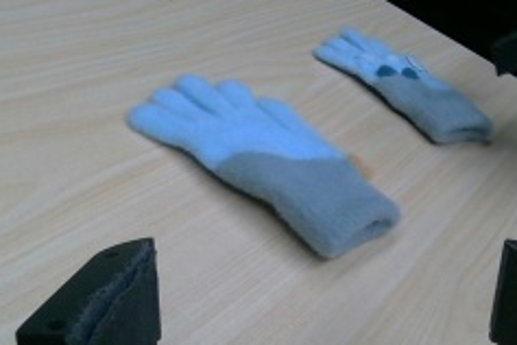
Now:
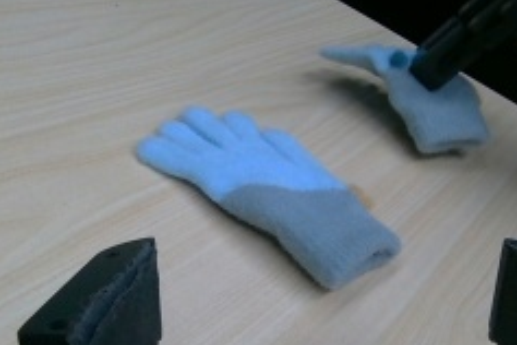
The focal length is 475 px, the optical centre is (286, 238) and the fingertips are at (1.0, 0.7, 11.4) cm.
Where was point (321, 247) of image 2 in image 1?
[319, 215]
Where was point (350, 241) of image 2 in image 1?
[348, 209]
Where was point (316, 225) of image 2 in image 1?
[313, 193]
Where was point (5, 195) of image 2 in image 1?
out of view
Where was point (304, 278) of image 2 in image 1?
[301, 246]
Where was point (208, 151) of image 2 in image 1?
[203, 119]
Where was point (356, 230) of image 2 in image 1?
[355, 199]
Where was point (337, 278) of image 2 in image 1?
[335, 246]
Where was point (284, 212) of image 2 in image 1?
[280, 180]
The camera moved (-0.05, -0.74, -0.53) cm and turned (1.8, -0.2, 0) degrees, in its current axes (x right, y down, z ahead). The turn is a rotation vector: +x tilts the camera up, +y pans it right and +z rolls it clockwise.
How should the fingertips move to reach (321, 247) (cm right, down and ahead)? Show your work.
In image 1: (319, 215)
Lens distortion: small
Without the rotation = (319, 215) rotated by (-1.8, 0.2, 0) degrees = (321, 230)
Disparity in y = 230 − 247 = -17 px
Pixels from centre = 230 − 238 = -8 px
Depth = (focal length × move down − pixels from centre × move ahead) / disparity = (475 × (-0.74) − (-8) × (-0.53)) / (-17) = (-351.5 − 4.24) / (-17) = -355.74 / (-17) = 20.9 cm
Right of the camera = (x − centre x) × depth / focal length = (321 − 286) × 20.9 / 475 = 1.5 cm
Down from the camera = (y − centre y) × depth / focal length = (247 − 238) × 20.9 / 475 = 0.4 cm
From the fingertips = (right, down, depth) − fingertips = (1.5, 0.4, 20.9) − (1.0, 0.7, 11.4) = (0.5, -0.3, 9.5) cm
If I closed now, would that point be between the fingertips? no
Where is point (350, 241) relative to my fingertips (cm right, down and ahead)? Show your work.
In image 1: (348, 209)
Lens distortion: small
Without the rotation = (348, 209) rotated by (-1.8, 0.2, 0) degrees = (350, 224)
Disparity in y = 224 − 241 = -17 px
Pixels from centre = 224 − 238 = -14 px
Depth = (focal length × move down − pixels from centre × move ahead) / disparity = (475 × (-0.74) − (-14) × (-0.53)) / (-17) = (-351.5 − 7.42) / (-17) = -358.92 / (-17) = 21.1 cm
Right of the camera = (x − centre x) × depth / focal length = (350 − 286) × 21.1 / 475 = 2.8 cm
Down from the camera = (y − centre y) × depth / focal length = (241 − 238) × 21.1 / 475 = 0.1 cm
From the fingertips = (right, down, depth) − fingertips = (2.8, 0.1, 21.1) − (1.0, 0.7, 11.4) = (1.8, -0.6, 9.7) cm
If I closed now, would that point be between the fingertips? no
